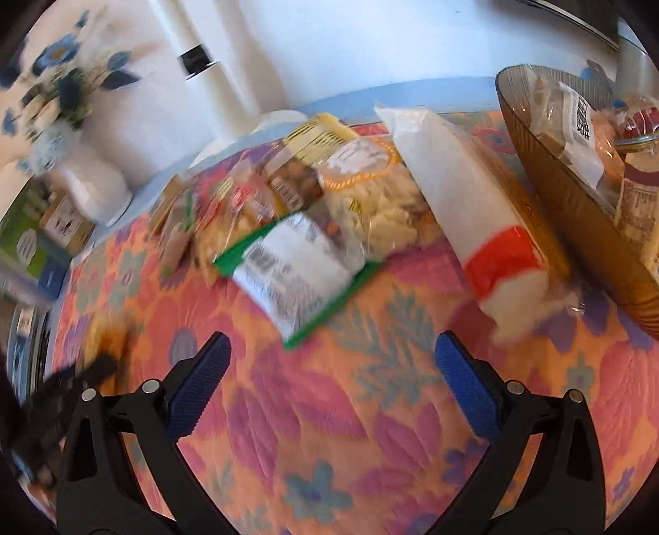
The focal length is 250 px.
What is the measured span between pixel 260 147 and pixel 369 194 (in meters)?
0.136

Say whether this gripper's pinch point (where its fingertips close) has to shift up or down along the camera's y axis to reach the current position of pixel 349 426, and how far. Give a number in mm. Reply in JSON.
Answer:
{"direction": "down", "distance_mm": 40}

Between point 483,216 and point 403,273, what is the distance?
64 millimetres

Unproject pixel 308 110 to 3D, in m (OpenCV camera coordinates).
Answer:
(-0.026, -0.203, 0.297)

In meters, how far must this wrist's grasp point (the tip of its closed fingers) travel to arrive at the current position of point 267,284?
0.041

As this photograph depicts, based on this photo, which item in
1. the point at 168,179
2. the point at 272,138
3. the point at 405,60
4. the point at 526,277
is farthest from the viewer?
the point at 168,179

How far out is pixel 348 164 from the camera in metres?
0.134

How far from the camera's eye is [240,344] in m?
0.138

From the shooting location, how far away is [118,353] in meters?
0.156

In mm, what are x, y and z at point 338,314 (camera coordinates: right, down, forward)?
(6, 27, 133)

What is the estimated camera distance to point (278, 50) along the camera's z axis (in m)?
0.240

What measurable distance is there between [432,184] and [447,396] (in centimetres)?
9.8

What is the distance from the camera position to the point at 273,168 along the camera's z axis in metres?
0.174

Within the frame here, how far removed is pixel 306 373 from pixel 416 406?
56 millimetres

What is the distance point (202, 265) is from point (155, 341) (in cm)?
7.3

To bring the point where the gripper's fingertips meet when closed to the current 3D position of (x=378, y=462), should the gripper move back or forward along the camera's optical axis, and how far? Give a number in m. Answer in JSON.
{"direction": "back", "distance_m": 0.041}

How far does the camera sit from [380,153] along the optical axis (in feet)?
0.440

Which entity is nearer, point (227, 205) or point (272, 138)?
point (227, 205)

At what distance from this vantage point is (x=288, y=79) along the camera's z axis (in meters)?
0.278

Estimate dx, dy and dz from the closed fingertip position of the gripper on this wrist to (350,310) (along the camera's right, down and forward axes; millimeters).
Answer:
(11, -11, 3)

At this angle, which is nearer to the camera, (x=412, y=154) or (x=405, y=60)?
(x=412, y=154)

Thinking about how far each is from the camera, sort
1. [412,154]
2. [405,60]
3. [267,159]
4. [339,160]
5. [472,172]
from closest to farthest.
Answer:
[472,172] → [412,154] → [339,160] → [267,159] → [405,60]

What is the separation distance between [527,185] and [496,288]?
0.434 ft

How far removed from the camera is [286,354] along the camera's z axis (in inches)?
5.06

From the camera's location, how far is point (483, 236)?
0.077 metres

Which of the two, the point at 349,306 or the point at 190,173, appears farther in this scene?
the point at 190,173

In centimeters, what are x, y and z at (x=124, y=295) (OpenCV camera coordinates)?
(-20.3, 3.3, 19.5)
